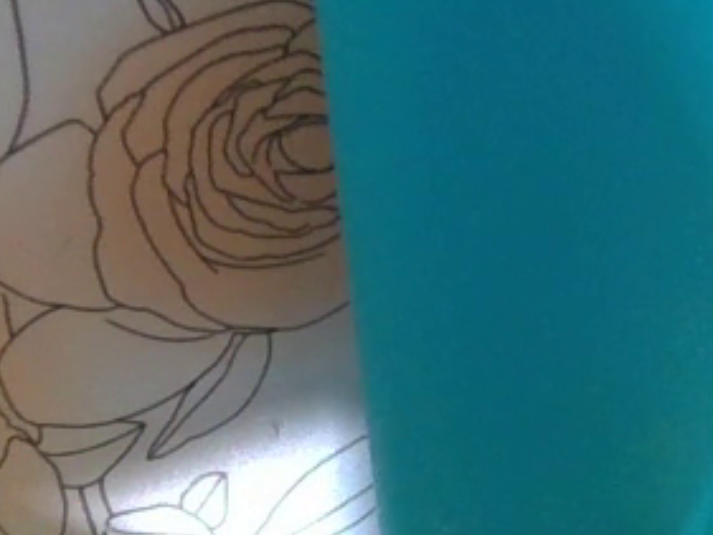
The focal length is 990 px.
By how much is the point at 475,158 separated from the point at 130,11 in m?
0.026

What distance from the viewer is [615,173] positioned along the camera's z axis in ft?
0.245

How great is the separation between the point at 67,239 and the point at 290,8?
2.3cm

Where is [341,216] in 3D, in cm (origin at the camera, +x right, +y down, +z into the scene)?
(-0.1, -0.4, 7.7)

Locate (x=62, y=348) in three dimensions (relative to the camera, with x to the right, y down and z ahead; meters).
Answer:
(-0.022, 0.006, 0.075)

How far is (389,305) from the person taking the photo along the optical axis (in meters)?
0.078

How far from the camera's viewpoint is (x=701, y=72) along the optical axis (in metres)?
0.073

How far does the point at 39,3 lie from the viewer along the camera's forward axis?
64 millimetres

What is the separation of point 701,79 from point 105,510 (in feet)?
0.193

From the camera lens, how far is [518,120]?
0.071 meters

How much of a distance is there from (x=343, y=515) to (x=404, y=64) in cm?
4.3

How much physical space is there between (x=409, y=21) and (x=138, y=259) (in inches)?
1.03

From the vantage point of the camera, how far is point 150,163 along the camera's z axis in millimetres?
71

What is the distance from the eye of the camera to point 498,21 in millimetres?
68

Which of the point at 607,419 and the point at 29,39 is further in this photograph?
the point at 607,419

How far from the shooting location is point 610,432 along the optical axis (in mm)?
86

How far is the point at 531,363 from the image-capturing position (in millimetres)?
81

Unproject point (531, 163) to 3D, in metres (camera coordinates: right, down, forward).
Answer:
(0.013, -0.008, 0.073)

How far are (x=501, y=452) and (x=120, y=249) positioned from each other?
0.036 metres
